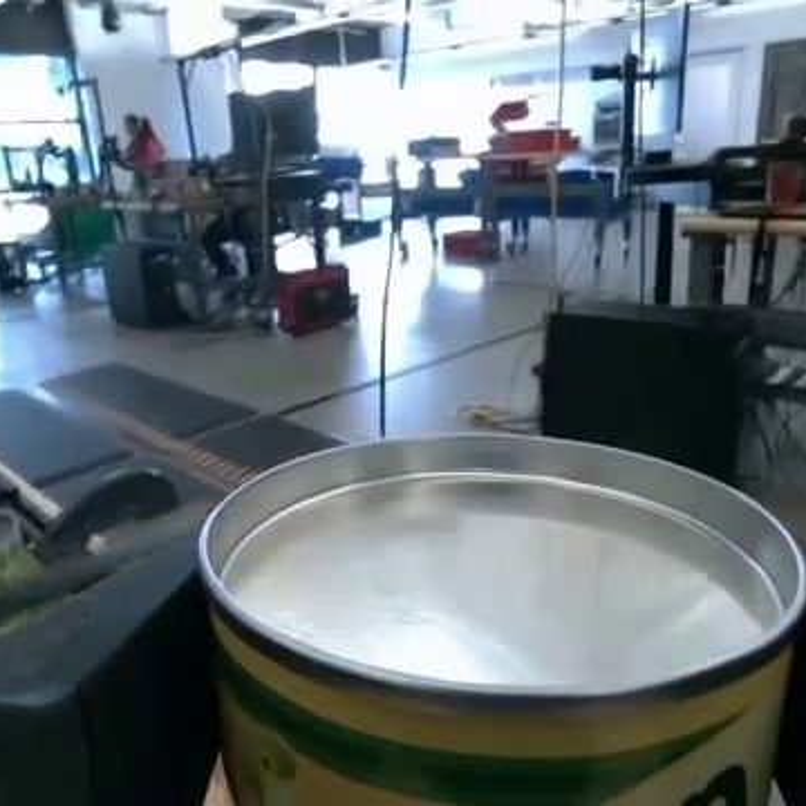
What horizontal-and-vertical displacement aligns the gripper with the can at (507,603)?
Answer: 0.1 inches to the right, then 0.1 inches down
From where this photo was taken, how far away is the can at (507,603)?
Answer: ~3.8 inches
